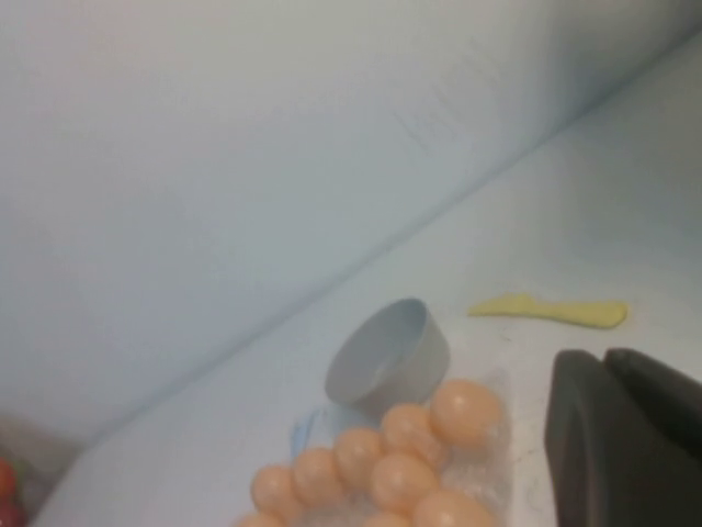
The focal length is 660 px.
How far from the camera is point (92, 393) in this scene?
1124 mm

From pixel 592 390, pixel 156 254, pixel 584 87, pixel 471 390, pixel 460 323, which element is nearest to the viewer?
pixel 592 390

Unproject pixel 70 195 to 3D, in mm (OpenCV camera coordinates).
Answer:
(-364, -101, 895)

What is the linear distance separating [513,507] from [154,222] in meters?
0.652

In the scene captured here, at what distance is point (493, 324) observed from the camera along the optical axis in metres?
0.566

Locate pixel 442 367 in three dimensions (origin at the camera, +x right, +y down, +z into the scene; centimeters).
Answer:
(8.5, 8.2, 56.1)

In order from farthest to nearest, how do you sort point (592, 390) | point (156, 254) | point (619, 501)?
point (156, 254), point (592, 390), point (619, 501)

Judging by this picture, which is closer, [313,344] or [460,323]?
[460,323]

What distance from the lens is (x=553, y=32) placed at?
0.722 m

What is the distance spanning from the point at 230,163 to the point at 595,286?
498mm

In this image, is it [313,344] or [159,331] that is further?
[159,331]

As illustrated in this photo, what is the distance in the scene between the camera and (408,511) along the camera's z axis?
41.4 centimetres

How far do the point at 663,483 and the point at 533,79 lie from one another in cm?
74.2

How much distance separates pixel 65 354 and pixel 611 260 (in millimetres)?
872

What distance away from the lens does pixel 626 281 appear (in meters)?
0.479

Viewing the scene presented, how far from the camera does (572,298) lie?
51.3 centimetres

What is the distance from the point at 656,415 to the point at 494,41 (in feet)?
2.319

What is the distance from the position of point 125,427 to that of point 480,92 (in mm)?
838

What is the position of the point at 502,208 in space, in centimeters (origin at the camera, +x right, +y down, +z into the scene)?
(17.4, -6.8, 72.0)

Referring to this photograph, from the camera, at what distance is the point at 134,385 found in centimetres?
110.4

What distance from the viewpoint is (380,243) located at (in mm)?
889

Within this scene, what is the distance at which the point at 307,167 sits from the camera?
837 millimetres

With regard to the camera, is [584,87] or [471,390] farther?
[584,87]
